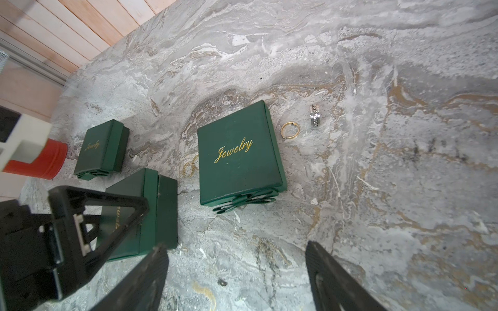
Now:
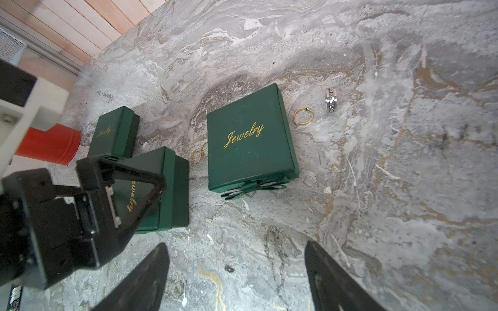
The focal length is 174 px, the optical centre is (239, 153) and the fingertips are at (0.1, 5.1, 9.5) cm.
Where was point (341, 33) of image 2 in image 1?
[322, 52]
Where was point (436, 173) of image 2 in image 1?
[410, 184]
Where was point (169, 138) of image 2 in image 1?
[160, 151]
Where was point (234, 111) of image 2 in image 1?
[224, 127]
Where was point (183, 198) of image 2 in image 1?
[168, 218]
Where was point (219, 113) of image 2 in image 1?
[209, 129]
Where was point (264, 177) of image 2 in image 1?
[254, 191]
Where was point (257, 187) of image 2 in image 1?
[247, 201]
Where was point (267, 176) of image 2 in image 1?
[256, 190]
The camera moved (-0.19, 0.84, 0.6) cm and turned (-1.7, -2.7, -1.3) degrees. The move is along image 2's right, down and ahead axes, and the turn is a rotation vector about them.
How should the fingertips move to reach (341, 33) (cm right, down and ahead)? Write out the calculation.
Same point in image 1: (322, 52)
Lens distortion: small
With the camera's turn undone = (322, 52) rotated by (1.7, 2.7, 1.3) degrees = (336, 44)
Disparity in y = 44 - 33 = 11 px
Pixels from centre = 44 - 153 = -109 px
Depth = (focal length × move down - pixels from centre × move ahead) / disparity = (174 × 0.84 - (-109) × 0.6) / 11 = (146.16 - (-65.4)) / 11 = 211.56 / 11 = 19.2 cm
Right of the camera ≈ 11.4 cm
Down from the camera ≈ -12.4 cm
Offset = (right, down, depth) - fingertips = (11.4, -12.4, 19.2) - (0.1, 5.1, 9.5) = (11.3, -17.5, 9.7) cm
Would the fingertips close on that exact spot? no
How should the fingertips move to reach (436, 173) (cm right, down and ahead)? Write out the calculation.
Same point in image 1: (410, 184)
Lens distortion: small
With the camera's turn undone = (410, 184) rotated by (1.7, 2.7, 1.3) degrees = (425, 184)
Disparity in x = 425 - 436 = -11 px
Pixels from centre = 425 - 239 = 186 px
Depth = (focal length × move right - pixels from centre × move ahead) / disparity = (174 × (-0.19) - 186 × 0.6) / (-11) = (-33.06 - 111.6) / (-11) = -144.66 / (-11) = 13.2 cm
Right of the camera ≈ 15.1 cm
Down from the camera ≈ 1.4 cm
Offset = (right, down, depth) - fingertips = (15.1, 1.4, 13.2) - (0.1, 5.1, 9.5) = (15.0, -3.7, 3.7) cm
Would the fingertips close on that exact spot? no
